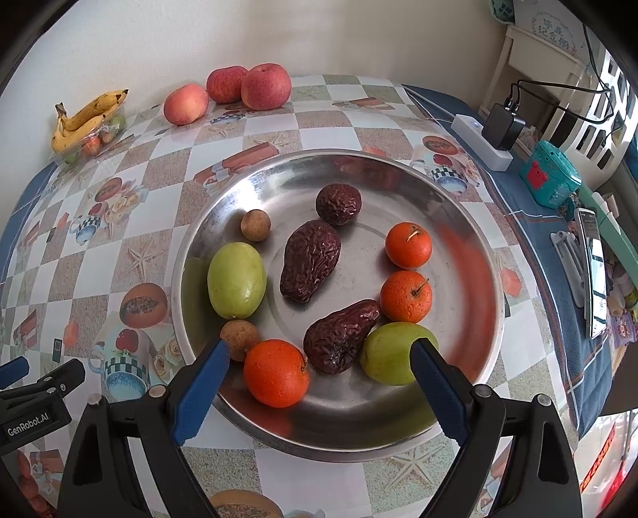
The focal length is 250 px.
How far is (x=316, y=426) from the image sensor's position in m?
0.12

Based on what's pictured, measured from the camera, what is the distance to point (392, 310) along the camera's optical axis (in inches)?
5.85

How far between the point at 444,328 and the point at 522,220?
188 millimetres

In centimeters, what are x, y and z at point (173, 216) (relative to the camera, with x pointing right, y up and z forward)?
(-14.0, 5.5, 20.2)

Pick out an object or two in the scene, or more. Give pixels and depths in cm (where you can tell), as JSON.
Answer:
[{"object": "wrinkled dark date", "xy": [339, 335], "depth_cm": 13.0}, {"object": "metal plate", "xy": [458, 246], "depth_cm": 17.9}, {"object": "larger green fruit", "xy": [236, 279], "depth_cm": 13.8}, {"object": "white power strip", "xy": [483, 148], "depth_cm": 26.7}, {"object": "tangerine", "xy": [276, 373], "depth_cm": 11.6}, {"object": "teal box", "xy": [552, 175]}]

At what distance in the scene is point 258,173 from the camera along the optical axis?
0.19m

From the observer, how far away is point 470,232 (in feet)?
0.56

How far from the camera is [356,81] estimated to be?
349 mm

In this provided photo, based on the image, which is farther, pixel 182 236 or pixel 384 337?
pixel 182 236

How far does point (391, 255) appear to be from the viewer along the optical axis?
0.571 feet

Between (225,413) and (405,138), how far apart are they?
1.061ft

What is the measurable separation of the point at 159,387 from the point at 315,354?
8.4cm

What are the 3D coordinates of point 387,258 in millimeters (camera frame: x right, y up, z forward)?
(55, 13, 189)

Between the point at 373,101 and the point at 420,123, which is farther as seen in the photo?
the point at 373,101

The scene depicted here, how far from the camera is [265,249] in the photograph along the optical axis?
0.19m

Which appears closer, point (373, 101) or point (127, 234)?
point (127, 234)

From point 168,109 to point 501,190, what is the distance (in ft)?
1.55

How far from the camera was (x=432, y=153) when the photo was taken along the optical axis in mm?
249
